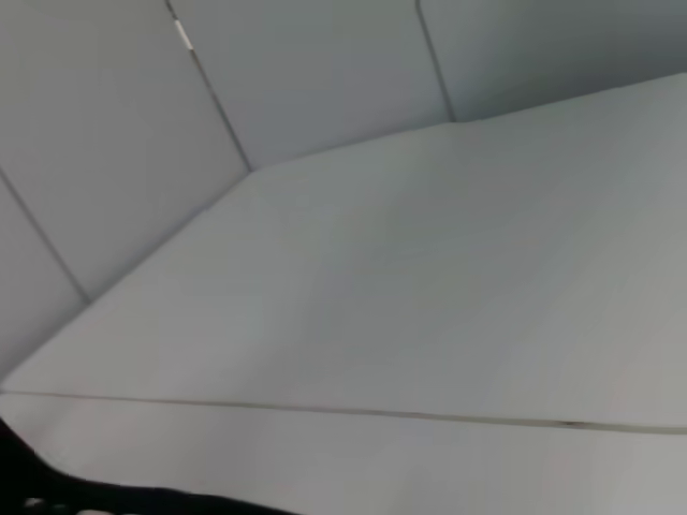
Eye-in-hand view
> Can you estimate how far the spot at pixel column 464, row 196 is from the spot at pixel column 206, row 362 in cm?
33.8 centimeters
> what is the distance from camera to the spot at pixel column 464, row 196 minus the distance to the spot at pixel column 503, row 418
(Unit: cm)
32.7 centimeters
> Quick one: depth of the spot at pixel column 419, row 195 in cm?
80.2 centimeters
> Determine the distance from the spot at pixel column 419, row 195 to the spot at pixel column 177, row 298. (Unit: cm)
32.9 centimeters
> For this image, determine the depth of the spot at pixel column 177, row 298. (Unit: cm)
82.2 centimeters
